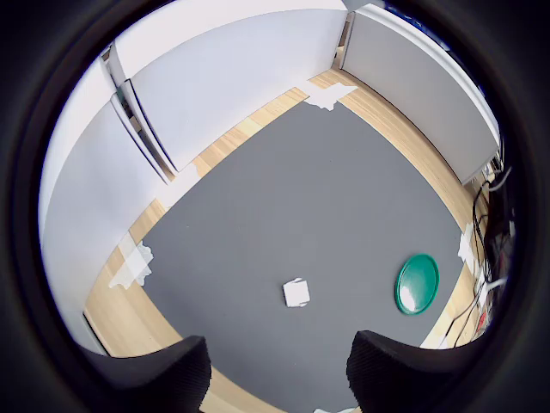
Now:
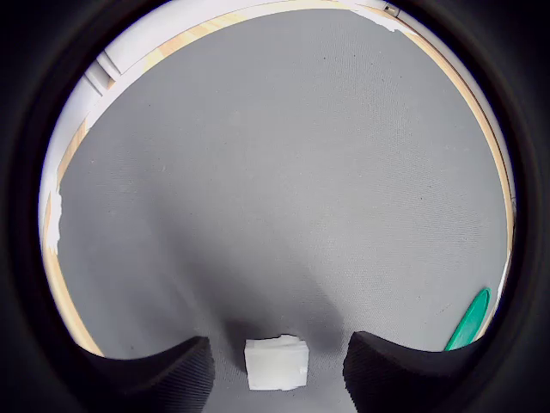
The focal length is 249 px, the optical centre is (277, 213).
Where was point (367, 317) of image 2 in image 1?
[326, 269]
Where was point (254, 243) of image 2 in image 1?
[279, 248]
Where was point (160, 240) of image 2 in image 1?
[243, 254]
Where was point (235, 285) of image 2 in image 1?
[275, 263]
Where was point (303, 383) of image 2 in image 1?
[309, 299]
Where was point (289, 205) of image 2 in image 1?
[288, 234]
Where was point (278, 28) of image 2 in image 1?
[267, 147]
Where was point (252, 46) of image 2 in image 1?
[258, 164]
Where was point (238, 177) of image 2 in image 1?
[269, 228]
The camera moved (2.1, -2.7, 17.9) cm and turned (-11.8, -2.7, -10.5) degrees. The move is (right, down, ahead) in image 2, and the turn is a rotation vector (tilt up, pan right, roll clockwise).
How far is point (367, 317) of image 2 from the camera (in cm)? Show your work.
Match in image 1: (326, 269)
Lens distortion: too large to triangulate
Estimated depth ≈ 8.7 cm
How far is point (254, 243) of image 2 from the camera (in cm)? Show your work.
Match in image 1: (279, 248)
Lens distortion: small
Without the rotation = (279, 248) rotated by (11.8, 2.7, 10.5) degrees = (289, 198)
Disparity in y = 198 - 243 = -45 px
Pixels from centre = 198 - 213 = -15 px
Depth = (focal length × move down - pixels from centre × move ahead) / disparity = (249 × (-2.7) - (-15) × 17.9) / (-45) = (-672.3 - (-268.5)) / (-45) = -403.8 / (-45) = 9.0 cm
